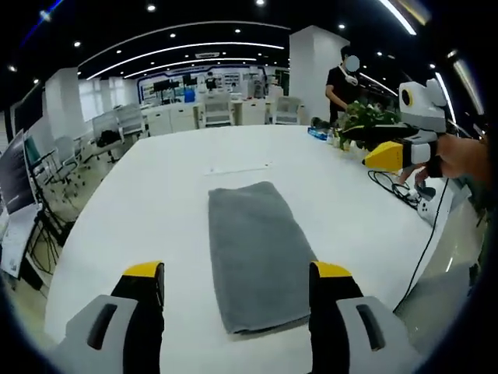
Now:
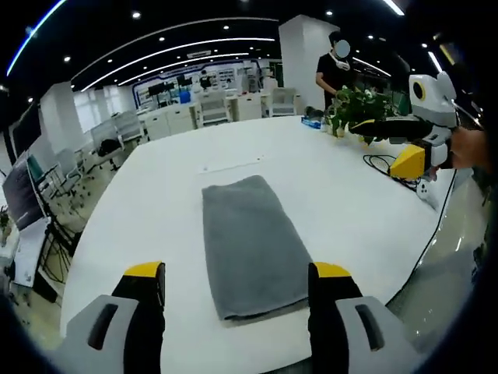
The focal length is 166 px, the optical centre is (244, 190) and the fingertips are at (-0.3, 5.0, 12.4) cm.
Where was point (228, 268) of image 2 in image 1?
[236, 276]
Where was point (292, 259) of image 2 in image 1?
[303, 271]
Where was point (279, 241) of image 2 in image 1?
[290, 251]
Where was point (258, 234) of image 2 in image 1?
[268, 242]
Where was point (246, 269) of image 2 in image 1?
[255, 280]
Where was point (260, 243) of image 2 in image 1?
[270, 252]
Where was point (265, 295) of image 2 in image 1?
[274, 308]
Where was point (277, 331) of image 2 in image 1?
[285, 345]
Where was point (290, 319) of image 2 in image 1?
[298, 333]
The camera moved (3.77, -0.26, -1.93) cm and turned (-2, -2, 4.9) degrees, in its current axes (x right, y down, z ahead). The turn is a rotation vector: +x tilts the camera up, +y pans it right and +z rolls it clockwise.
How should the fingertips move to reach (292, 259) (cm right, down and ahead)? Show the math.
Same point in image 1: (303, 271)
Lens distortion: too large to triangulate
Estimated depth ≈ 27.7 cm
Right of the camera ≈ 8.9 cm
Down from the camera ≈ 12.7 cm
From the fingertips = (right, down, depth) - fingertips = (8.9, 12.7, 27.7) - (-0.3, 5.0, 12.4) = (9.2, 7.7, 15.3) cm
Would the fingertips close on that exact spot? no
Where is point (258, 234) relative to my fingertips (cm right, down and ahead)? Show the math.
Same point in image 1: (268, 242)
Lens distortion: small
Corrected for the turn = (268, 242) rotated by (2, 2, -4.9) degrees = (278, 234)
Shift in x = 278 - 258 = 20 px
Pixels from centre = 278 - 244 = 34 px
Depth = (focal length · move right - pixels from centre · move ahead) / shift = (166 · 3.77 - 34 · (-1.93)) / 20 = (625.82 - (-65.62)) / 20 = 691.44 / 20 = 34.6 cm
Right of the camera ≈ 3.0 cm
Down from the camera ≈ 9.3 cm
From the fingertips = (right, down, depth) - fingertips = (3.0, 9.3, 34.6) - (-0.3, 5.0, 12.4) = (3.3, 4.3, 22.2) cm
Would the fingertips close on that exact spot? no
